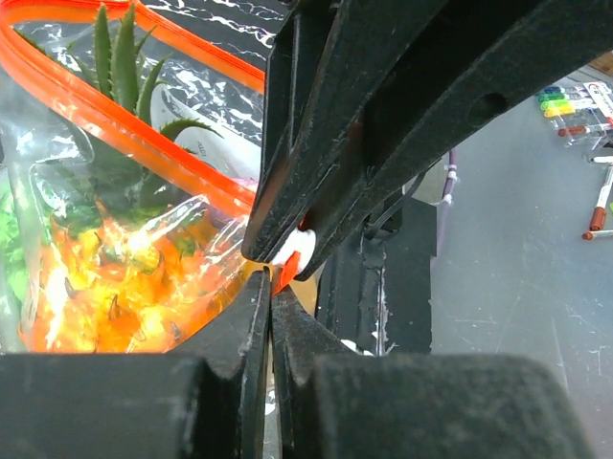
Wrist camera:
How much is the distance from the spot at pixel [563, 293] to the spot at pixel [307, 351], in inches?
20.2 in.
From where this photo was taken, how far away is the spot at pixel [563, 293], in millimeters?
496 mm.
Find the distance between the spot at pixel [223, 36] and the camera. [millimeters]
473 mm.
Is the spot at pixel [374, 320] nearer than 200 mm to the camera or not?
No.
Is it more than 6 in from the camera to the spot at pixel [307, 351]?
No.
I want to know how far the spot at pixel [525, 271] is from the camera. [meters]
0.488 m.
